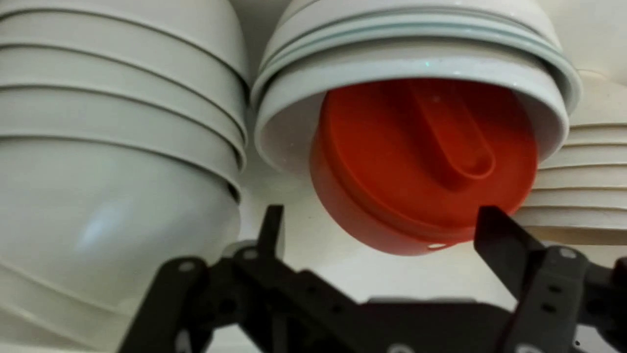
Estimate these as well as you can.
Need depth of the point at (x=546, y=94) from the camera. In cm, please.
15.7 cm.
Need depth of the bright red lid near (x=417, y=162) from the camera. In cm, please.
17.3 cm.
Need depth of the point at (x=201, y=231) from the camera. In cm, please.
16.8 cm.
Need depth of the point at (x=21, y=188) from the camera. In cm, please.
12.8 cm.
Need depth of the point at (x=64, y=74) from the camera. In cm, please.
14.5 cm.
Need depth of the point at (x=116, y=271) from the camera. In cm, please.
13.4 cm.
